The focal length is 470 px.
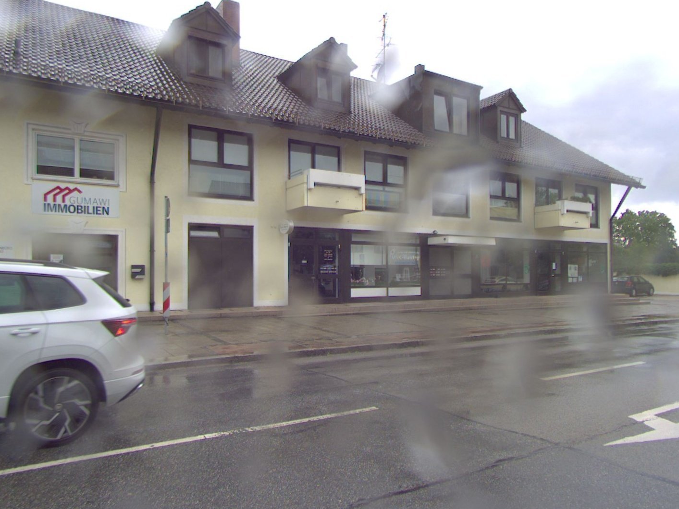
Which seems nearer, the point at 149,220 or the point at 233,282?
the point at 149,220

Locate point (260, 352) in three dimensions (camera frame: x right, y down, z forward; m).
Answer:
(-2.61, 3.10, 15.37)

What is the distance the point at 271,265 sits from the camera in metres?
15.8

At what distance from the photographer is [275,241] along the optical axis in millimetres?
15912

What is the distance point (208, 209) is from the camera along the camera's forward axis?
14.6m

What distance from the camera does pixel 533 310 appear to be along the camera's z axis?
17.5 meters

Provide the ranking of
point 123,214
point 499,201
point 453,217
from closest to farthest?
point 123,214 → point 453,217 → point 499,201

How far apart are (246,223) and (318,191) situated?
8.35 ft

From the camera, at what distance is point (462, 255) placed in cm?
2168

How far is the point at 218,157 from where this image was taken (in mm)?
14909

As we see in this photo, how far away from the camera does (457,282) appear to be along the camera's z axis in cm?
2171

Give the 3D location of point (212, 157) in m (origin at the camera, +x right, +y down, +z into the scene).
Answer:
(-4.06, -2.98, 14.86)

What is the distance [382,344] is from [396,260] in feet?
33.2

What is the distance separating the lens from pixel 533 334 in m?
12.3

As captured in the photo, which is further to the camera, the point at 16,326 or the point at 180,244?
the point at 180,244

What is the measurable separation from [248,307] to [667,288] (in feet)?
112

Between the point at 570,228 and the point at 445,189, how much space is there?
8.40 meters

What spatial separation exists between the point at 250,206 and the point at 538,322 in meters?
9.29

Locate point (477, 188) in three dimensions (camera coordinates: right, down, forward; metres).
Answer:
(6.04, -2.78, 21.66)

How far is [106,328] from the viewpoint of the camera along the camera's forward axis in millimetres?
4156

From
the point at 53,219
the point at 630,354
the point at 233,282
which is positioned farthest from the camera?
the point at 233,282

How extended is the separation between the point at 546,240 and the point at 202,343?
25.2m
